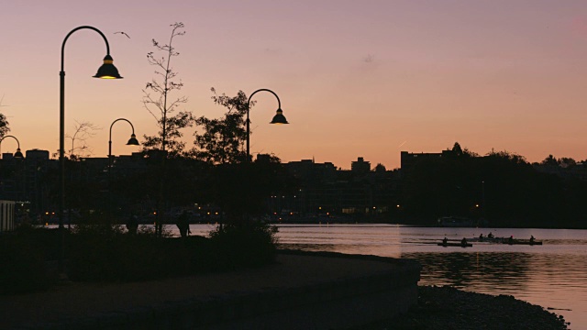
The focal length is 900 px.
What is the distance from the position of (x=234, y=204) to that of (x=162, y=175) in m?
5.77

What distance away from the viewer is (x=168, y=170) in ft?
142

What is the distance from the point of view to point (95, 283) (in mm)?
26375

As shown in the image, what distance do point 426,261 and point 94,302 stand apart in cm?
5861

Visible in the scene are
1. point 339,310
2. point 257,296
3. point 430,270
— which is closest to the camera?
point 257,296

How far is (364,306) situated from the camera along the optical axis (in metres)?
26.9

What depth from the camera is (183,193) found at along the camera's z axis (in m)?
44.5

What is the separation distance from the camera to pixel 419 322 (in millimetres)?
28969

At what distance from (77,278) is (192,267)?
4458 mm

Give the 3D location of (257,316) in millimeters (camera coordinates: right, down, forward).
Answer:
(-863, 3615, 21406)

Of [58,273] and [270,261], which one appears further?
[270,261]

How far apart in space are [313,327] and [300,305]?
110 cm

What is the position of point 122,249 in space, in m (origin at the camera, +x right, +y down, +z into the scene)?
(-5.23, 2.59, 27.48)

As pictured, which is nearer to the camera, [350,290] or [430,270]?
[350,290]

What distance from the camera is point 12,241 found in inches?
915

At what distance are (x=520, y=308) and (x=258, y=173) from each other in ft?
54.1

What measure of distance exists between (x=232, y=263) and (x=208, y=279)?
11.8ft

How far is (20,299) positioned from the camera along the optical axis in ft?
72.2

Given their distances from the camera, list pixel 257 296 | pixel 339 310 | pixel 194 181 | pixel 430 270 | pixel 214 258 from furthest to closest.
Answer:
pixel 430 270 > pixel 194 181 > pixel 214 258 > pixel 339 310 > pixel 257 296

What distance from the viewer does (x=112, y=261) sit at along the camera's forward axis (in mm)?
27094

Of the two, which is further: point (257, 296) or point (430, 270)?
point (430, 270)

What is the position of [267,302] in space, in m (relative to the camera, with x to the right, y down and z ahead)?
(-0.63, 3.32, 21.61)

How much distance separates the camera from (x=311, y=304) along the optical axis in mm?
23922
